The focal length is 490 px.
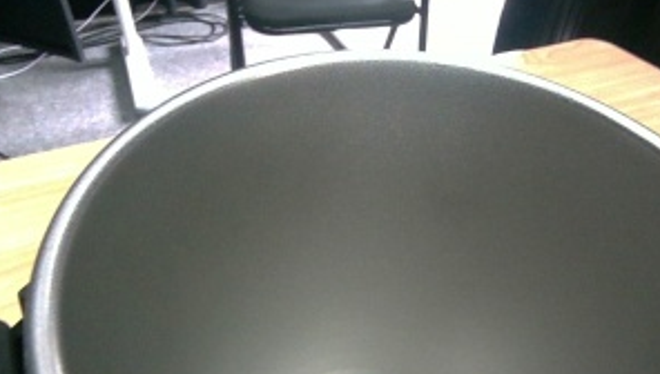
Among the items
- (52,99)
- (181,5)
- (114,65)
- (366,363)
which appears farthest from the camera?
(181,5)

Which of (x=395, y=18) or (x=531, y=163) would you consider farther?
(x=395, y=18)

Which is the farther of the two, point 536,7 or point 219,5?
point 219,5

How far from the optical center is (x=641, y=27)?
4.251 feet

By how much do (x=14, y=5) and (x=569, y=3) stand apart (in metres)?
1.551

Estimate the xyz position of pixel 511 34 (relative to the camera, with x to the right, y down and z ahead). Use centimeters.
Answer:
(49.7, -41.7, 132.4)

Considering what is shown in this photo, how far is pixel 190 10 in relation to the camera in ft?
6.438

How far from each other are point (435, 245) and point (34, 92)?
5.654 ft

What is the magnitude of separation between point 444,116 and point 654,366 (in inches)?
2.55

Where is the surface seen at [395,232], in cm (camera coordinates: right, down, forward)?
(1.8, 1.3, 13.2)

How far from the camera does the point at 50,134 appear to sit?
1.374 metres

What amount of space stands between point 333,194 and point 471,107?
1.55 inches

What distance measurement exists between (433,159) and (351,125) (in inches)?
0.89

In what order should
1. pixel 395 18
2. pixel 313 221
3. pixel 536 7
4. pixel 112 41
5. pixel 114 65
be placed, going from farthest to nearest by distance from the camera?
pixel 112 41 → pixel 114 65 → pixel 536 7 → pixel 395 18 → pixel 313 221

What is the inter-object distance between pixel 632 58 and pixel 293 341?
49.1 centimetres

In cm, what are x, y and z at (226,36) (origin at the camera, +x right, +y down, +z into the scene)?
(-38.5, -55.8, 182.4)

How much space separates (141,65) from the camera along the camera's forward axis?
5.248 ft

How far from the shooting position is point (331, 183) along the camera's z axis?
12.1 centimetres

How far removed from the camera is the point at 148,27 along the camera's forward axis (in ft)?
6.113

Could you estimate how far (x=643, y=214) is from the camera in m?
0.090

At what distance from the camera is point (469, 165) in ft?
0.383

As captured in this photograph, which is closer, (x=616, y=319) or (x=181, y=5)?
(x=616, y=319)

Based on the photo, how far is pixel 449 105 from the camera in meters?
0.111
